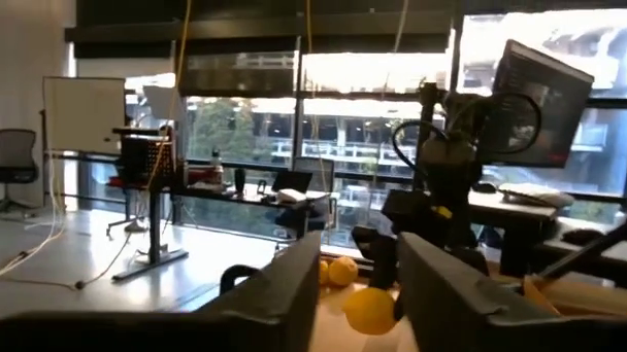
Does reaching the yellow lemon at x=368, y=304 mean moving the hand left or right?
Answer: right
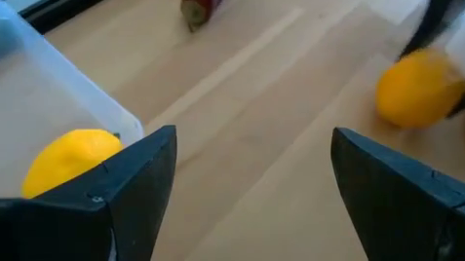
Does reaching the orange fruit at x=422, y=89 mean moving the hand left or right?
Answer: right
